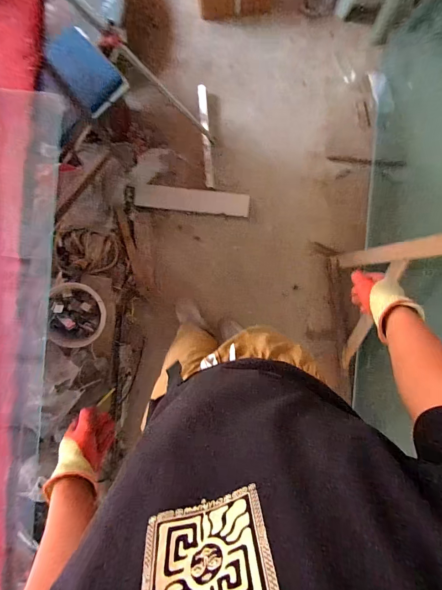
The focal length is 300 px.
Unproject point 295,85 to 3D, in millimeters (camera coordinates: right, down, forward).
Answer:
(357, -1007, 1439)

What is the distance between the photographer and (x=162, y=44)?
147.3cm

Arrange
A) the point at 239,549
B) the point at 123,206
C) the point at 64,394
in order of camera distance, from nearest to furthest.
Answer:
the point at 239,549
the point at 64,394
the point at 123,206

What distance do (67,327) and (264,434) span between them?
3.655 feet

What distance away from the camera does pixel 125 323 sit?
1.494 meters

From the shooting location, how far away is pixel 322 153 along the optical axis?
58.22 inches

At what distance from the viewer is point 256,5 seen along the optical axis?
1406 millimetres

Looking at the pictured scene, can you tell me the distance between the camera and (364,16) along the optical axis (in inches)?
54.62

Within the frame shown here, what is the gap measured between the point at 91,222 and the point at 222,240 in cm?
60.5

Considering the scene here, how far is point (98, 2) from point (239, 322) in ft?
5.237

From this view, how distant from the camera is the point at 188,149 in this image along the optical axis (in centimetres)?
142.4

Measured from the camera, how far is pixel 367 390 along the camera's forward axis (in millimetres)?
1436

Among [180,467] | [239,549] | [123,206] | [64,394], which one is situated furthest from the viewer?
[123,206]

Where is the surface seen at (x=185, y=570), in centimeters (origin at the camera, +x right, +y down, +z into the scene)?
(-2.3, 18.1, 20.2)

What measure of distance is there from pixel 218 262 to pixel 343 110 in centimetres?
95.5

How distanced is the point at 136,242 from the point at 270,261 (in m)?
0.661

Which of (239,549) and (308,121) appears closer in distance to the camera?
(239,549)

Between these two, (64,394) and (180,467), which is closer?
(180,467)

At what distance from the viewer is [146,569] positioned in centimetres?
20.7

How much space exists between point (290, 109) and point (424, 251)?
3.114ft

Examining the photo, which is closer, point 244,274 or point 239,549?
point 239,549

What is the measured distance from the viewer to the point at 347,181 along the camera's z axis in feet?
4.949

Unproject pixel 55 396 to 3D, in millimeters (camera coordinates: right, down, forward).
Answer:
(-622, 380, 1166)
